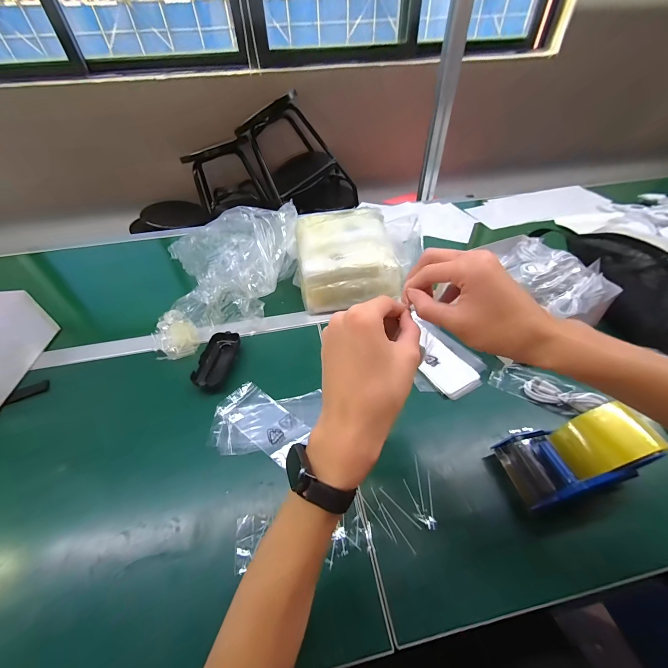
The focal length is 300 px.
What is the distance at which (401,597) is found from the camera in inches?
12.02

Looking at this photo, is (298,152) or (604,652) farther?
(298,152)

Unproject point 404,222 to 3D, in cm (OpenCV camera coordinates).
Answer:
(13.6, -21.5, 57.1)

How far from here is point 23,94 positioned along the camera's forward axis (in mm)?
1421

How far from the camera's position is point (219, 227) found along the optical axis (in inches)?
23.95

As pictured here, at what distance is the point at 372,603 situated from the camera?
30.1cm

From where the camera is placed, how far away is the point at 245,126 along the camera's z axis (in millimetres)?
1306

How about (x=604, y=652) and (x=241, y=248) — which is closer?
(x=241, y=248)

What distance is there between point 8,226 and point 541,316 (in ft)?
7.67

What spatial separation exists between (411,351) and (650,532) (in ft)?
1.31

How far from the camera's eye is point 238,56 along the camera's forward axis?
1330mm

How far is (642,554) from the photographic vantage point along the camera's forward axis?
340 millimetres

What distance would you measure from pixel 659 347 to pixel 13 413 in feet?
3.41

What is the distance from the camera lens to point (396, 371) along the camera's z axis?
22.1 cm

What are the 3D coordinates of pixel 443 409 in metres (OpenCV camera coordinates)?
(0.165, 0.114, 0.449)

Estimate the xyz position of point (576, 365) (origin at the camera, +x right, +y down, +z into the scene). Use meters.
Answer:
(0.188, 0.025, 0.230)

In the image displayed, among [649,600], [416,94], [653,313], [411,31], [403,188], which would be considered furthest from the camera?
[403,188]

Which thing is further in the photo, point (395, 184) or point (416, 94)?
point (395, 184)

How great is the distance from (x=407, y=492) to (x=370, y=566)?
87 millimetres

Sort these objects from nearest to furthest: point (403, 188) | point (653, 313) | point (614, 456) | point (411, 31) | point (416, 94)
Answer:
point (614, 456)
point (653, 313)
point (411, 31)
point (416, 94)
point (403, 188)

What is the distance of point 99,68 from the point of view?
1282 mm

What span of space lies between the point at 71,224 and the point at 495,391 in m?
2.31

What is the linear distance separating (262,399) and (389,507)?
235mm
